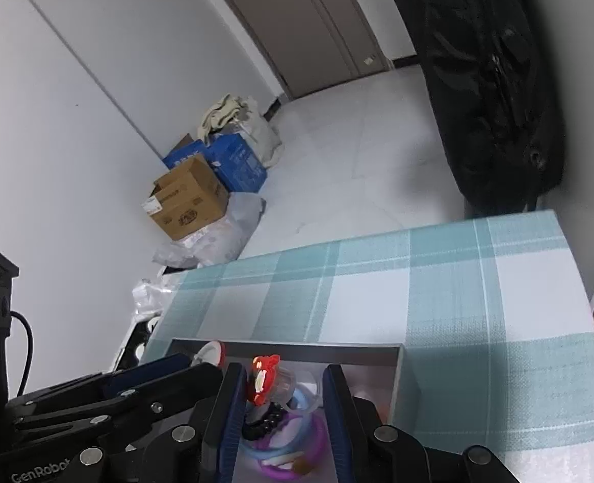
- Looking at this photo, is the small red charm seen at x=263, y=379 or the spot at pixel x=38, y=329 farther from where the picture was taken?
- The spot at pixel x=38, y=329.
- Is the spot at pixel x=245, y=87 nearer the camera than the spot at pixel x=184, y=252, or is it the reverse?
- The spot at pixel x=184, y=252.
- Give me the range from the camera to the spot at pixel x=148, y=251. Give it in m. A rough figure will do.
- 1.18 m.
